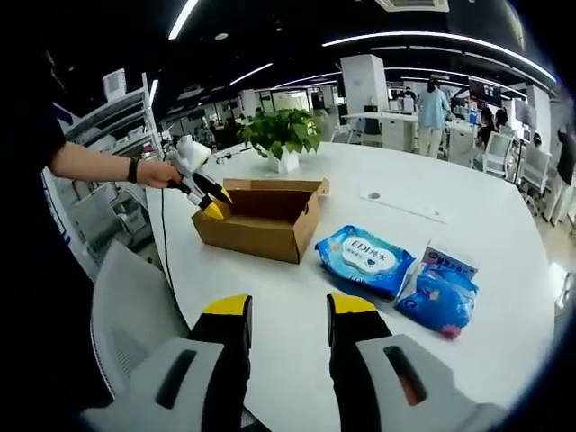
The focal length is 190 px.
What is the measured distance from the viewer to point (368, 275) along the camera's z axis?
0.922ft

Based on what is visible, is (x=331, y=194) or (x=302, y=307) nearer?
(x=302, y=307)

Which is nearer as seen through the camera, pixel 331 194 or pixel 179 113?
pixel 331 194

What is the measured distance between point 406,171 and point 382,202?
11.63 inches

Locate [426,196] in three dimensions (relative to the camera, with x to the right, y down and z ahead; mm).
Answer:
(443, -52, 496)

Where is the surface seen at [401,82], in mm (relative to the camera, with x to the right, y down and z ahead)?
(3582, -4140, 4152)

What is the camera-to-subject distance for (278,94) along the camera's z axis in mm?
5201

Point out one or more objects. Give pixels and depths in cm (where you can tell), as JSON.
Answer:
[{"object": "white bench", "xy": [504, 270]}, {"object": "blue wipes pack", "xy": [365, 259], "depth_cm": 31.1}, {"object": "small carton", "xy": [450, 259]}]

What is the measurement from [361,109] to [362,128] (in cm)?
107.3

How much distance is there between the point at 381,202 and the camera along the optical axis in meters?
0.521

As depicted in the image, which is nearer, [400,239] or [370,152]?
[400,239]

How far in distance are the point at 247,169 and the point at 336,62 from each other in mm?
5636

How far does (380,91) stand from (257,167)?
203.05 inches

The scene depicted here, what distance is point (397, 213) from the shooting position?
459mm

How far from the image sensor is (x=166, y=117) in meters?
4.316

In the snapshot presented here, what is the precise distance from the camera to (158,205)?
0.857 metres

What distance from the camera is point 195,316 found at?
0.300 metres

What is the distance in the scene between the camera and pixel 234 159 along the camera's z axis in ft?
4.265
